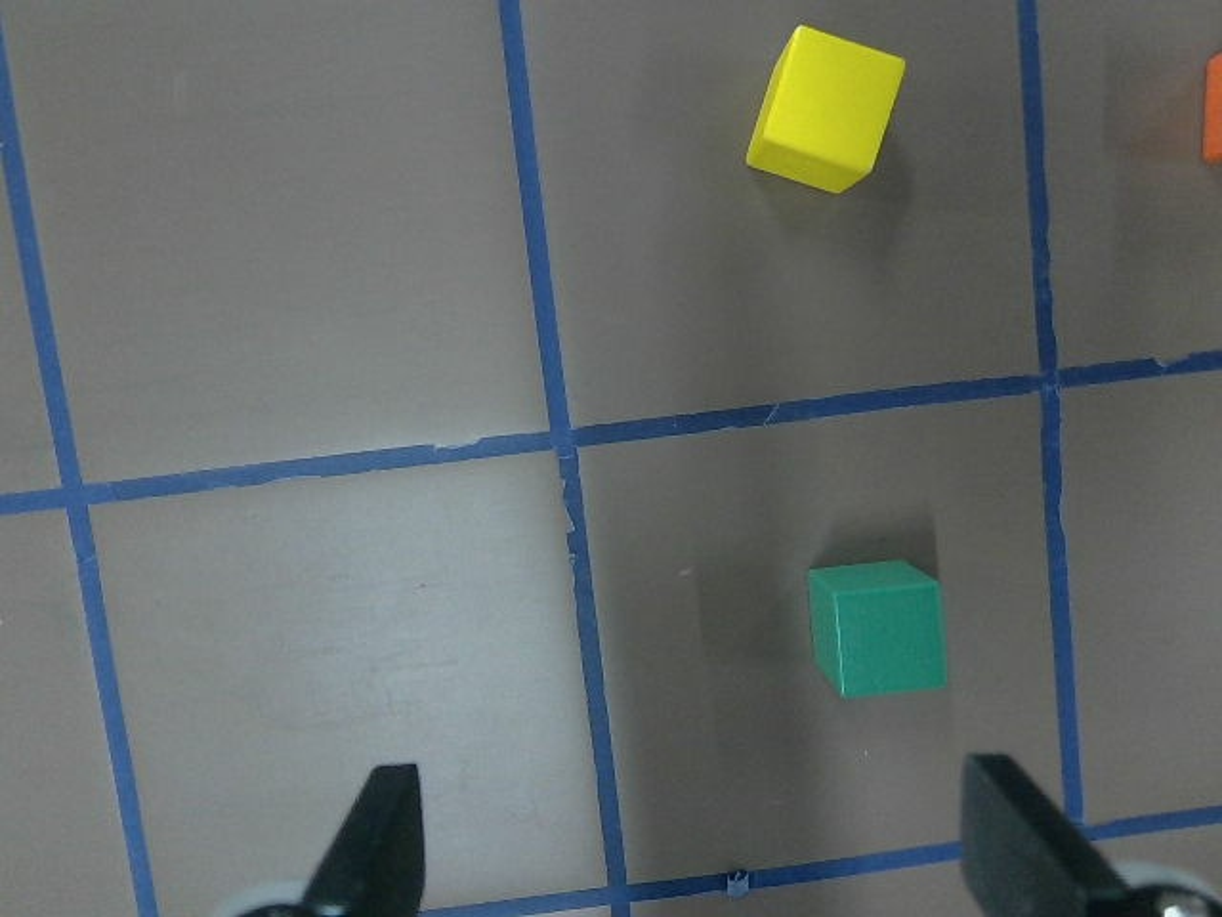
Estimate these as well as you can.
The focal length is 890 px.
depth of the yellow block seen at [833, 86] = 37.3 centimetres
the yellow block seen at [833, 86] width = 5.3 centimetres
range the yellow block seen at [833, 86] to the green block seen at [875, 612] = 22.7 centimetres
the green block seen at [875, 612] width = 6.1 centimetres
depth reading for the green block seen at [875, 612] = 39.5 centimetres
